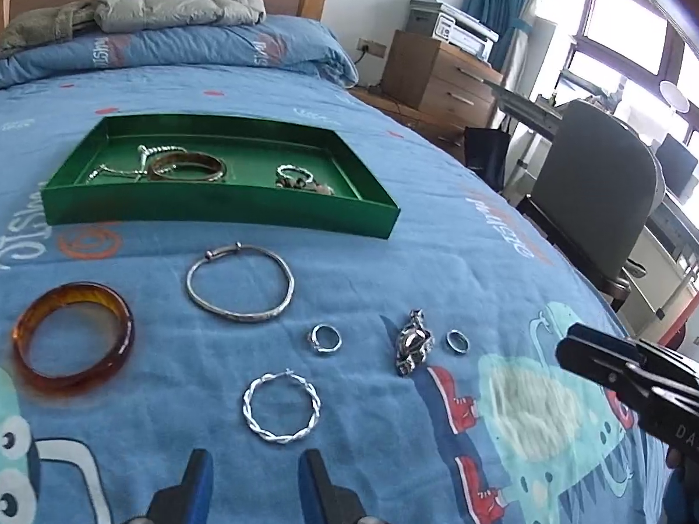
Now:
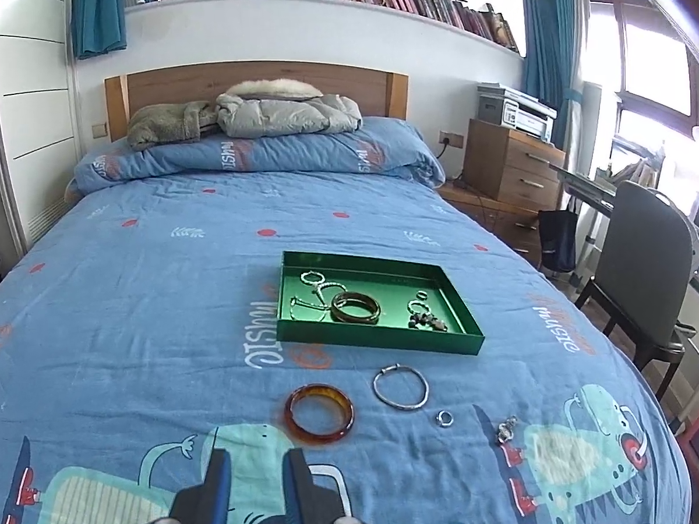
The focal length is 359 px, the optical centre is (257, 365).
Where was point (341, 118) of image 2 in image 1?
[239, 9]
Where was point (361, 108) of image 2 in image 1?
[268, 5]
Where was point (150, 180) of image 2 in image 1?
[13, 87]
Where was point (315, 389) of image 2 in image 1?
[75, 291]
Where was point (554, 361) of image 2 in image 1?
[505, 264]
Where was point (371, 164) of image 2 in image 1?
[269, 57]
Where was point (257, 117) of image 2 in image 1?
[138, 9]
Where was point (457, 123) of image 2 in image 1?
[381, 33]
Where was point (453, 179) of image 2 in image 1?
[369, 86]
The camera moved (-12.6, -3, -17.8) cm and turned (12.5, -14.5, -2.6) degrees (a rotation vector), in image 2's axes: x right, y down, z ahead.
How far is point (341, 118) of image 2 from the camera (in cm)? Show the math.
In image 1: (239, 9)
Lens distortion: too large to triangulate
Depth ≈ 118.6 cm
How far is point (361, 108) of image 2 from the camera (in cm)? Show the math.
In image 1: (268, 5)
Lens distortion: too large to triangulate
Depth ≈ 145.0 cm
